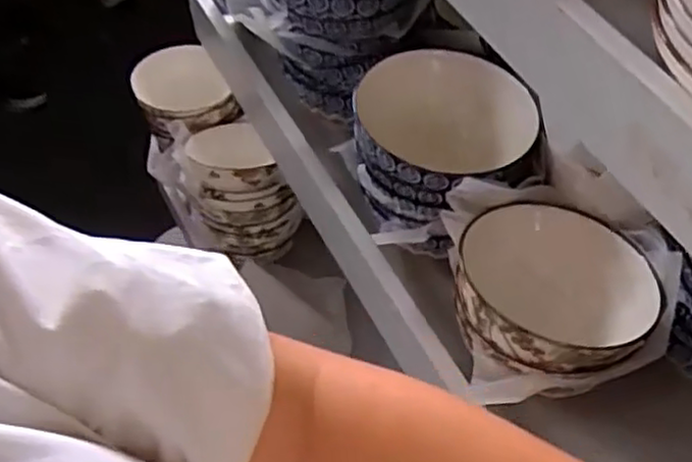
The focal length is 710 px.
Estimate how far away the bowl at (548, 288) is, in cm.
56.1
